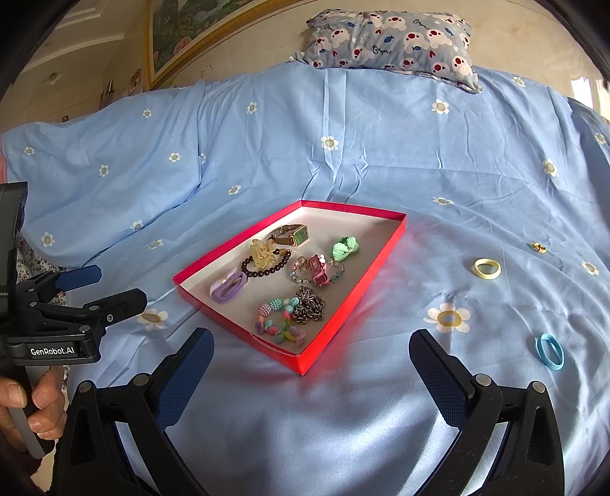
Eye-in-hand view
> Has the red cardboard tray seen at (355, 298) got more than 50 centimetres of space between it and the camera? (Y/N)
N
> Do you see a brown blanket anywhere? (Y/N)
N
> Let me know the depth of pixel (125, 219). In centimeters, please.
Roughly 56.4 centimetres
